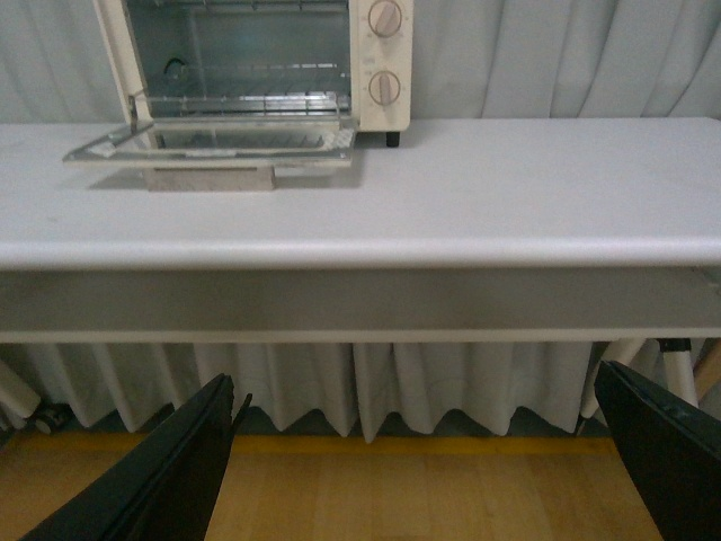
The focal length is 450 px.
- How far off is the spot at pixel (510, 367) from whoever took this picture? Measure in cm. No need to be exact.
- 88 cm
- Tell me if the spot at pixel (671, 191) is beyond 20 cm from the camera.
- Yes
- Order the spot at pixel (619, 38) and the spot at pixel (299, 420) by distance to the camera: which is closest?
- The spot at pixel (619, 38)
